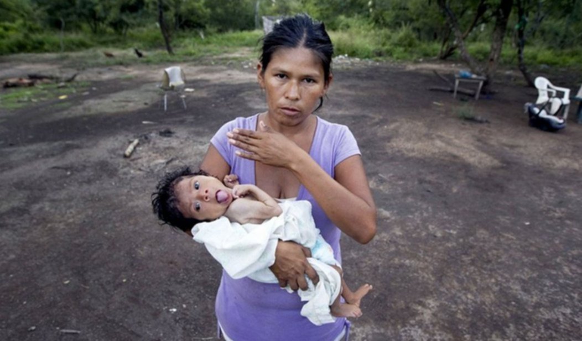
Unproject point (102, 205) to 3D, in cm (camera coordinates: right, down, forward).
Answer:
(-229, 43, 468)

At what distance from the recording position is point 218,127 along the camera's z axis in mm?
7645

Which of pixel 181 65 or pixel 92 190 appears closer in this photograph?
pixel 92 190

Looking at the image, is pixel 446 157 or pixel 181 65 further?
pixel 181 65

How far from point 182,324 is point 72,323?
82cm

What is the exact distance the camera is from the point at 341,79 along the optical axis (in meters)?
12.9

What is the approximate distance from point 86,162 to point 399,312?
16.7ft

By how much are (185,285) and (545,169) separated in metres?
5.52

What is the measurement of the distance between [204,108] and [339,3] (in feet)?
35.6

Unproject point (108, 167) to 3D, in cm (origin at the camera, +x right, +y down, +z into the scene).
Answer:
(-272, -4, 576)

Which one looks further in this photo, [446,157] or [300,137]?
[446,157]

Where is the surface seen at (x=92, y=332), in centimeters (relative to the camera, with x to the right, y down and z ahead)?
(-145, 118, 281)

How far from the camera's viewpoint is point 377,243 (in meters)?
3.93

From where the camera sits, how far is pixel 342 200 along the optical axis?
116 cm

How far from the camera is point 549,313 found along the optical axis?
3.02 metres

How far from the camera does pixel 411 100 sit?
10.0 m

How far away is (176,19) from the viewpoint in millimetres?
26656

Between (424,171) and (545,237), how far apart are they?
1.92 meters

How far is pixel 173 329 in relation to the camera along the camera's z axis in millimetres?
2850

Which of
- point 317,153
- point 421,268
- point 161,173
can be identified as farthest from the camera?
point 161,173

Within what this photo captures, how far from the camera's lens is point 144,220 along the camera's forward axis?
435 cm

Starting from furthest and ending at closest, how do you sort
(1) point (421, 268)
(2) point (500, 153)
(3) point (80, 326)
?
(2) point (500, 153), (1) point (421, 268), (3) point (80, 326)

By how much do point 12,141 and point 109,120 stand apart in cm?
175
